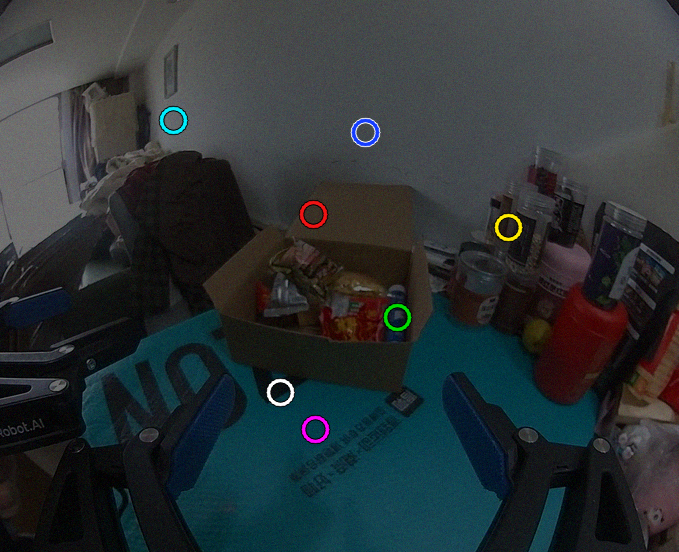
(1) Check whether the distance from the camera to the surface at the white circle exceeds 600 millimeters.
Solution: no
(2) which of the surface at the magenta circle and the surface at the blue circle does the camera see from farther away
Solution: surface at the blue circle
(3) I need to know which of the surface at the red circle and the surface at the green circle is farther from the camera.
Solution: surface at the red circle
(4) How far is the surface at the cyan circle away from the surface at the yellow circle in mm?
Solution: 2140
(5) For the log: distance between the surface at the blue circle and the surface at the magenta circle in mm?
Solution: 675
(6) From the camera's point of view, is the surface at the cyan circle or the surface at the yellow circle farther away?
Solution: surface at the cyan circle
